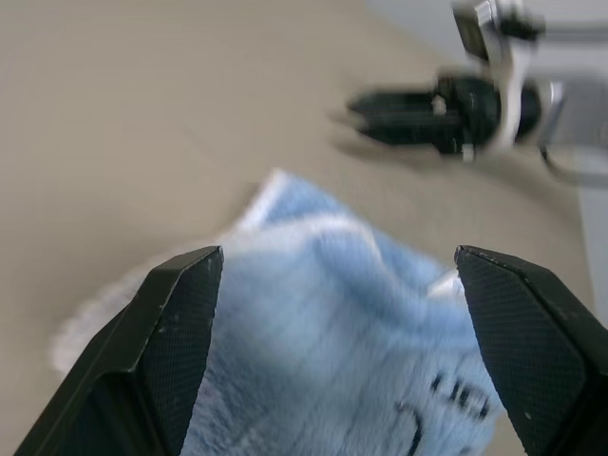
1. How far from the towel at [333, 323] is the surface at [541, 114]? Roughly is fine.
Approx. 25 centimeters
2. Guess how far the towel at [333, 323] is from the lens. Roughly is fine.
Approx. 16 centimeters
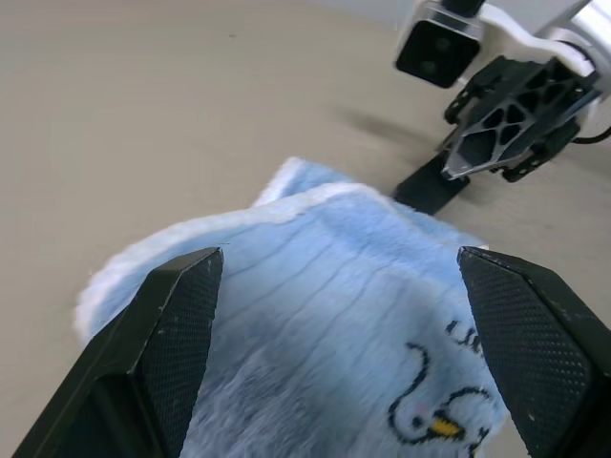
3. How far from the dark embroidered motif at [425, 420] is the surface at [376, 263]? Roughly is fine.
Approx. 5 centimeters
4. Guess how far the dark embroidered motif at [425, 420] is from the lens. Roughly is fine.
Approx. 11 centimeters
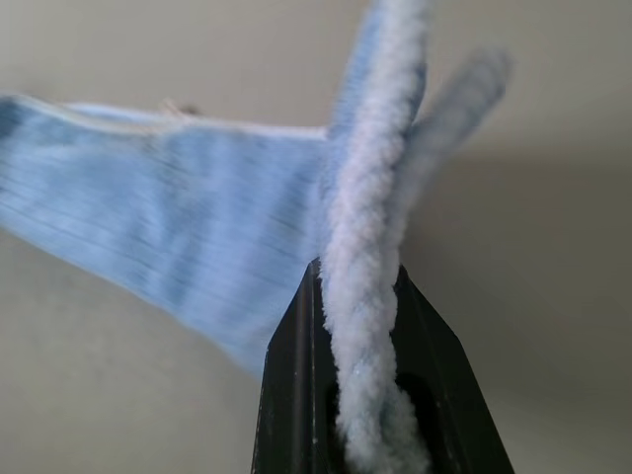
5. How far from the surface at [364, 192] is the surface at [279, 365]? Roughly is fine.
Approx. 3 centimeters
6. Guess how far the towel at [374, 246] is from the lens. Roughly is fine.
Approx. 6 centimeters
